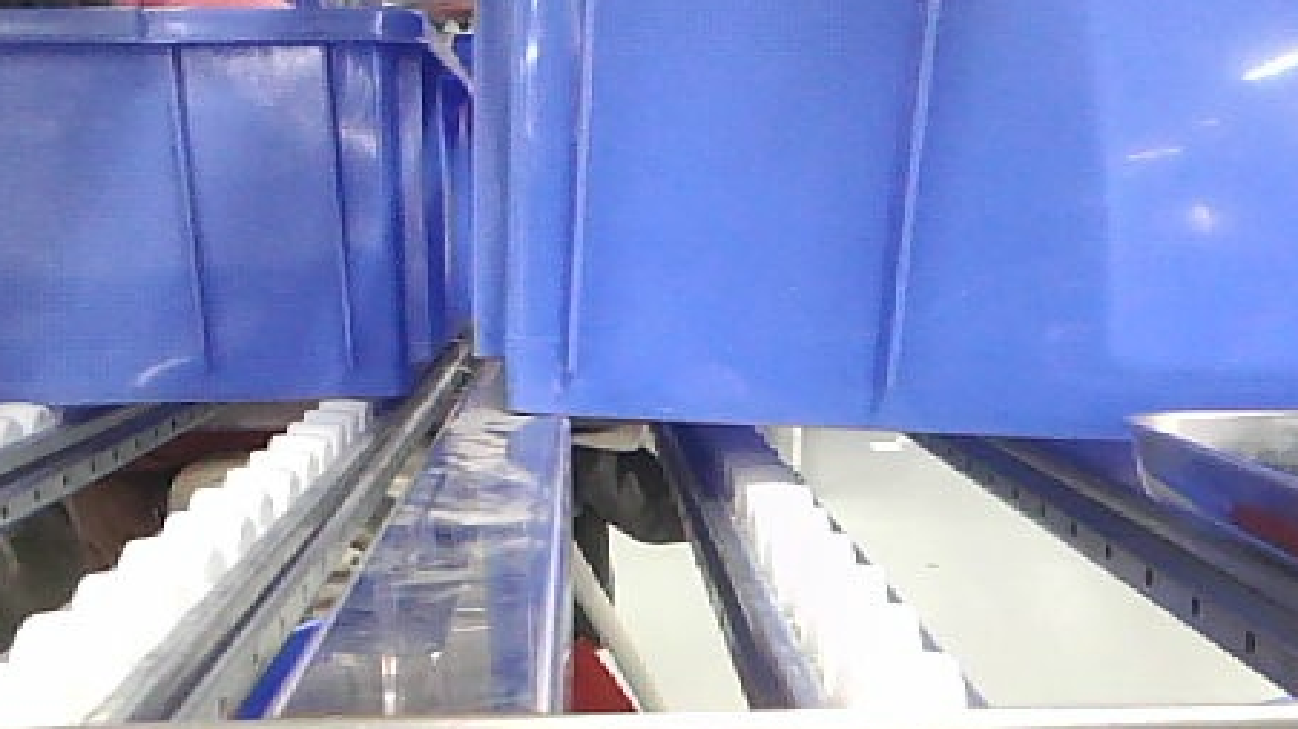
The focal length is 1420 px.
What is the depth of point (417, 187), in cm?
70.9
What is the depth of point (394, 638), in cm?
26.5
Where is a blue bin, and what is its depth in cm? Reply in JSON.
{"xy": [10, 205], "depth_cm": 63.2}
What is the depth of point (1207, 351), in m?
0.470
